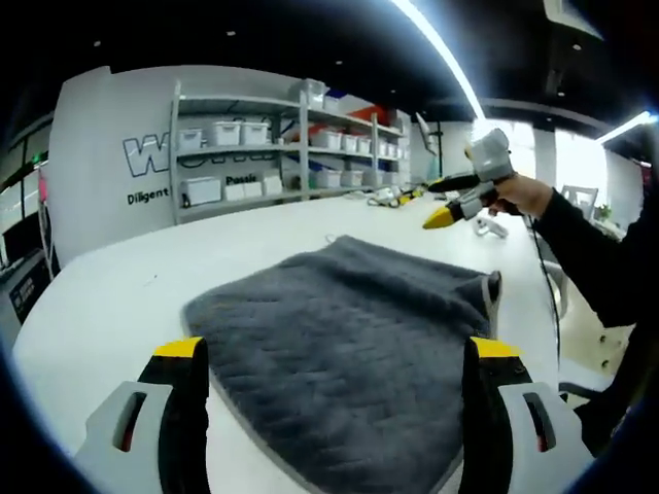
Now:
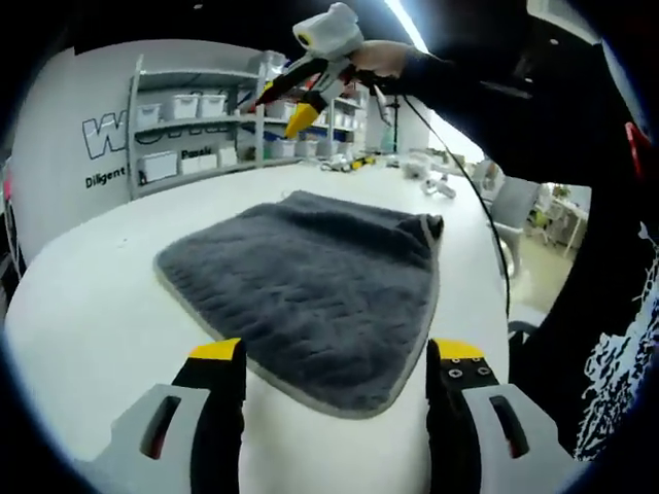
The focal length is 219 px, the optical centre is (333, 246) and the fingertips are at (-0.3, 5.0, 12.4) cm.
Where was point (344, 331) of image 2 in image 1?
[387, 436]
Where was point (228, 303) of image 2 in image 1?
[258, 386]
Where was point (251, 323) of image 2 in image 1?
[283, 418]
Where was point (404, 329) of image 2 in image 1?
[452, 433]
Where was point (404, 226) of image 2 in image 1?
[462, 293]
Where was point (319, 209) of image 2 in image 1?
[367, 266]
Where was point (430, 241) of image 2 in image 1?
[490, 308]
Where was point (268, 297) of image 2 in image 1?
[303, 387]
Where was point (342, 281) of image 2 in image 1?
[388, 369]
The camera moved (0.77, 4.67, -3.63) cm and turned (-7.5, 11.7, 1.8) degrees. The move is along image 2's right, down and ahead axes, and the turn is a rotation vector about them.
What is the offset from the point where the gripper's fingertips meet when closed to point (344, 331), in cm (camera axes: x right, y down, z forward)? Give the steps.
In image 1: (387, 436)
Lens distortion: too large to triangulate
Estimated depth ~ 15.8 cm
Right of the camera ~ 0.8 cm
Down from the camera ~ 6.5 cm
From the fingertips = (right, down, depth) - fingertips = (0.8, 6.5, 15.8) - (-0.3, 5.0, 12.4) = (1.1, 1.5, 3.4) cm
Would the fingertips close on that exact spot? no
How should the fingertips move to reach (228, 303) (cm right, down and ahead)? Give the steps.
In image 1: (258, 386)
Lens distortion: too large to triangulate
Estimated depth ~ 17.8 cm
Right of the camera ~ -9.6 cm
Down from the camera ~ 5.1 cm
From the fingertips = (right, down, depth) - fingertips = (-9.6, 5.1, 17.8) - (-0.3, 5.0, 12.4) = (-9.3, 0.1, 5.4) cm
Would the fingertips close on that exact spot? no
